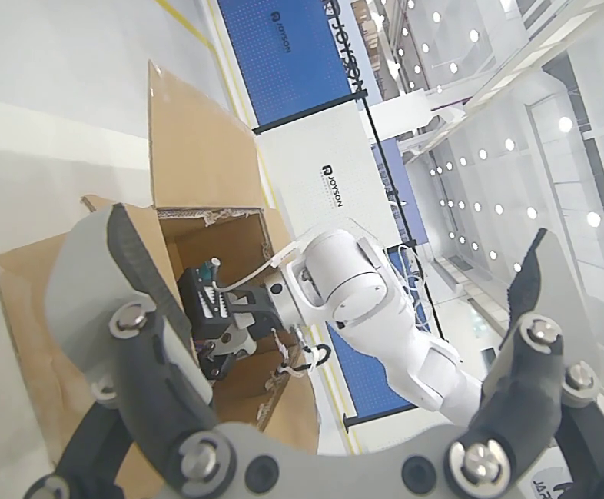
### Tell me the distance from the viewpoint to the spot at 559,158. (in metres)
Approx. 5.008m

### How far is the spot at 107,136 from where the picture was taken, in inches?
Approx. 21.0in

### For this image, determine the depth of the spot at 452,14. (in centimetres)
Approx. 556.5cm

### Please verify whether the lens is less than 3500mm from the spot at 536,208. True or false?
False

